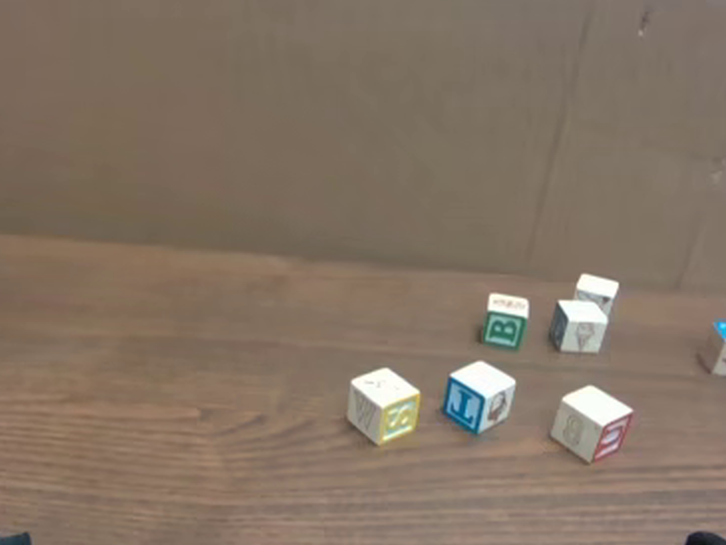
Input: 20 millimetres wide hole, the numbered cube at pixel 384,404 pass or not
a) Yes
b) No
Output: b
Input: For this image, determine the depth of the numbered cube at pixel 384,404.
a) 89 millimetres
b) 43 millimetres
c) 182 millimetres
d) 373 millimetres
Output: d
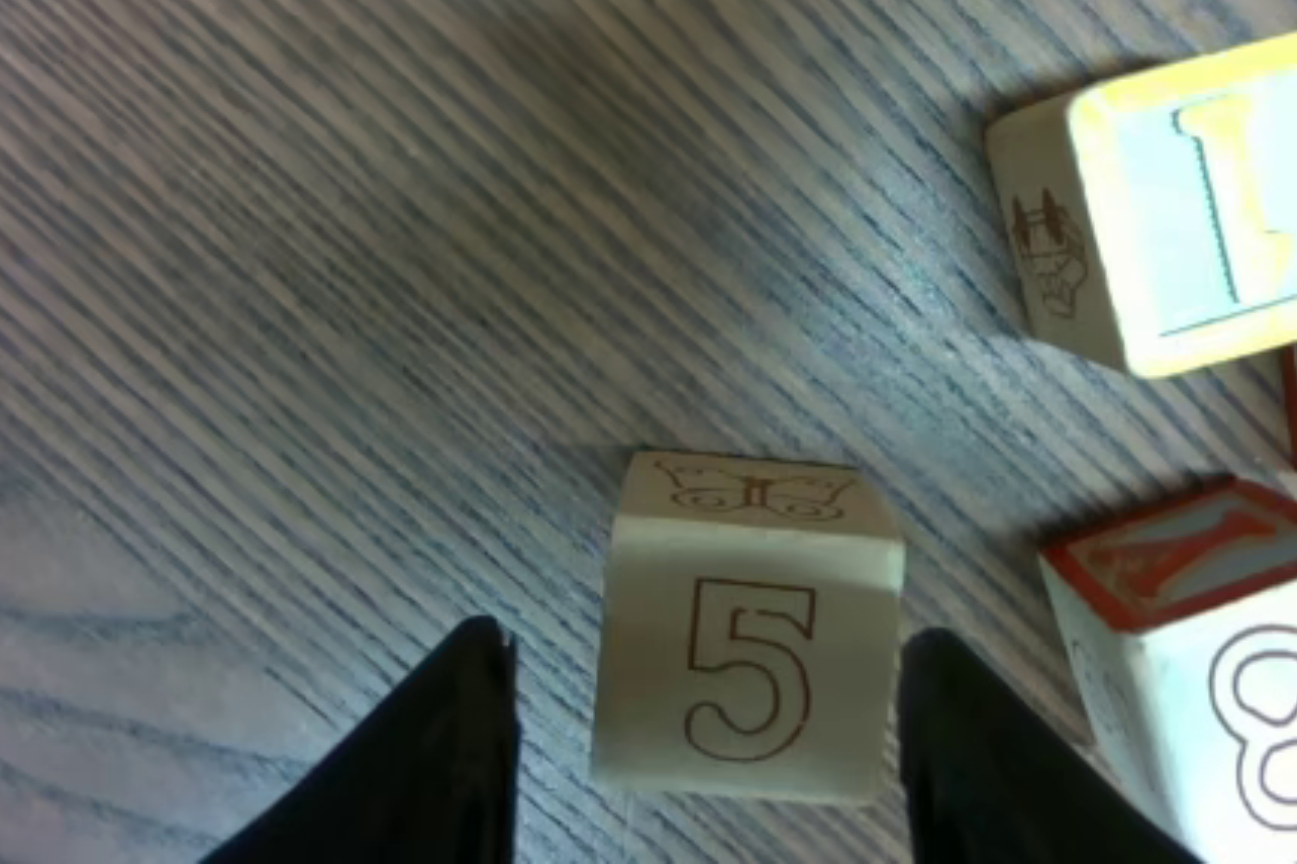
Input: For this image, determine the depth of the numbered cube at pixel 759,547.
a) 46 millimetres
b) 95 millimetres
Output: b
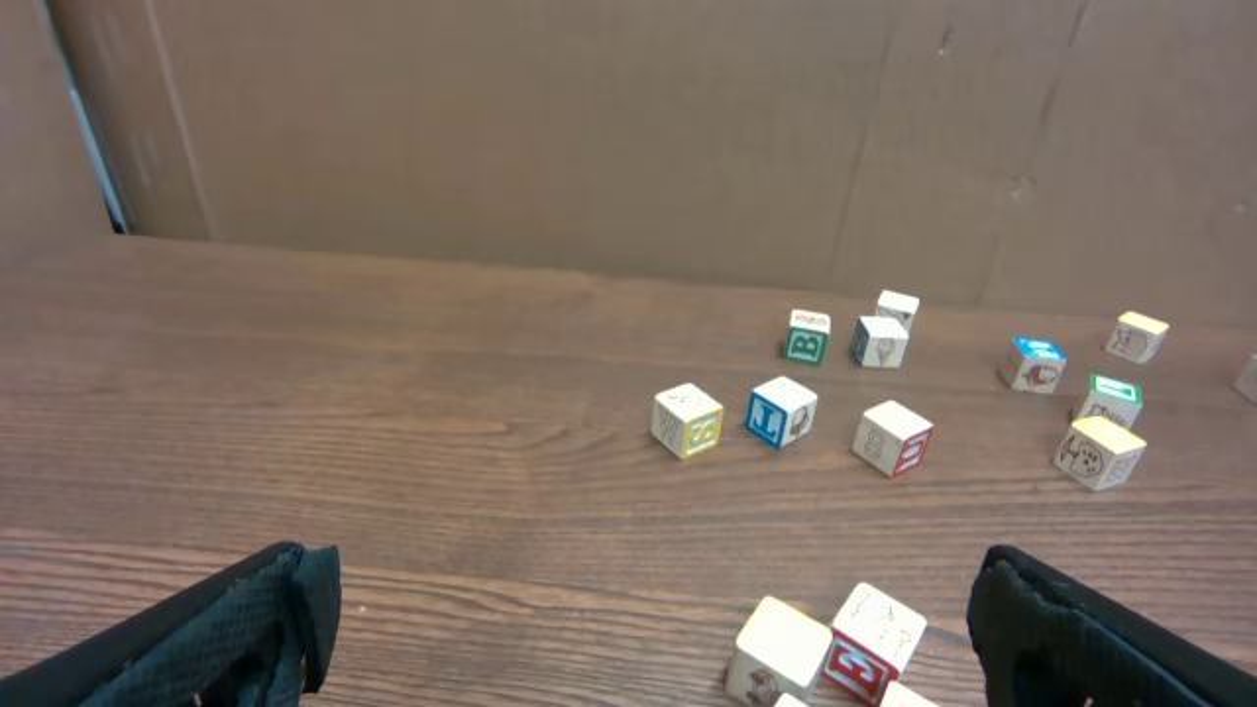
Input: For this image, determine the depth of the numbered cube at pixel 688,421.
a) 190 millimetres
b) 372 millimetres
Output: b
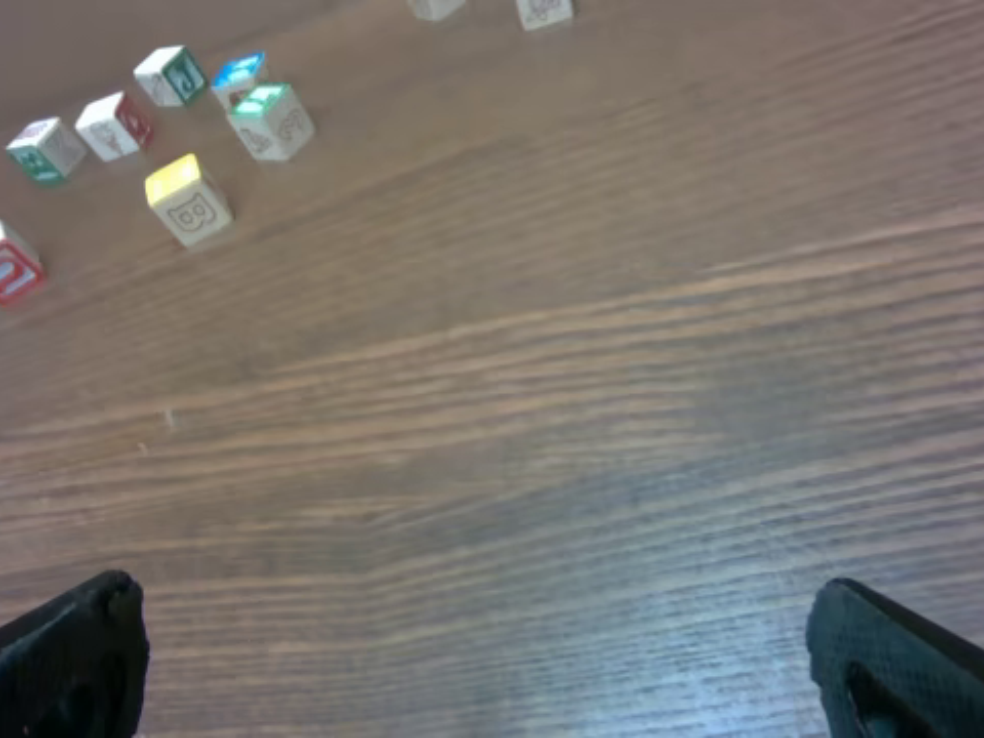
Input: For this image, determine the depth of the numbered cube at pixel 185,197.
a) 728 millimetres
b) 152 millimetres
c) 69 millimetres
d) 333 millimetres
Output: d
